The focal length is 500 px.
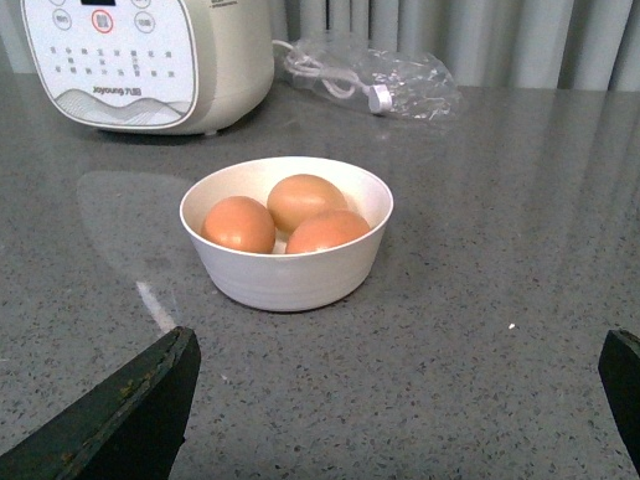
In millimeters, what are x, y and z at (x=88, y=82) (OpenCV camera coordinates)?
(-204, -140, 445)

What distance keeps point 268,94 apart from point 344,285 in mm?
428

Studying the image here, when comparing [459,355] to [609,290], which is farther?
[609,290]

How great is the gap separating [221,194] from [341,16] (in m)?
0.445

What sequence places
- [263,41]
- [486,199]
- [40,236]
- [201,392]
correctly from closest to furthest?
[201,392], [40,236], [486,199], [263,41]

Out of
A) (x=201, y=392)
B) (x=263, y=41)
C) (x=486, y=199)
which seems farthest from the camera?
(x=263, y=41)

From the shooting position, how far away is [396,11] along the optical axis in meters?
0.641

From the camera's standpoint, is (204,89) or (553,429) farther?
(204,89)

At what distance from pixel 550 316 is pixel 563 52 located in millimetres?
541

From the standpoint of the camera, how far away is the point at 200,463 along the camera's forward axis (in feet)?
0.645

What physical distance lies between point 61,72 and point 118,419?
1.496 feet

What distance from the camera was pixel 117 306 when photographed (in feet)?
0.915

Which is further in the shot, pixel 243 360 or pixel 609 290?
pixel 609 290

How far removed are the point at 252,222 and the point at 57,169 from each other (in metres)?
0.257

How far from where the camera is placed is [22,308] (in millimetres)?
280

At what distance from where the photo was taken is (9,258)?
0.323 meters

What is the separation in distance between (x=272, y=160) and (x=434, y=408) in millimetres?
188

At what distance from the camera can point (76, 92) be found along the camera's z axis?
1.485 ft

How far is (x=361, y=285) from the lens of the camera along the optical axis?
0.289 metres

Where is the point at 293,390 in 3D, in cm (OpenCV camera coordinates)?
(-1.2, 6.8, 22.6)

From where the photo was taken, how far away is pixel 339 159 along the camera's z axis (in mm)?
453

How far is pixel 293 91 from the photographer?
2.121ft

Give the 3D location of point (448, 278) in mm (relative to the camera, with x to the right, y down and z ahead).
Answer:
(77, 23, 294)
